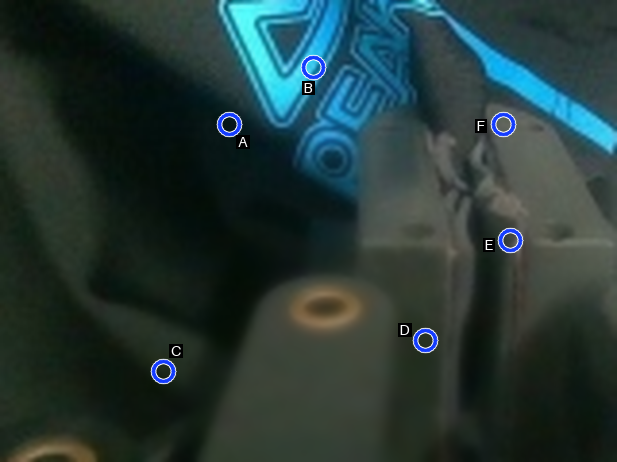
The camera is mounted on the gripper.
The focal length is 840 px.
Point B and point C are 6 centimetres apart.
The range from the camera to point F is 11 centimetres.
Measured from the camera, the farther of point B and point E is point B.
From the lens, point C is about 14 centimetres away.
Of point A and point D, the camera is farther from point A.
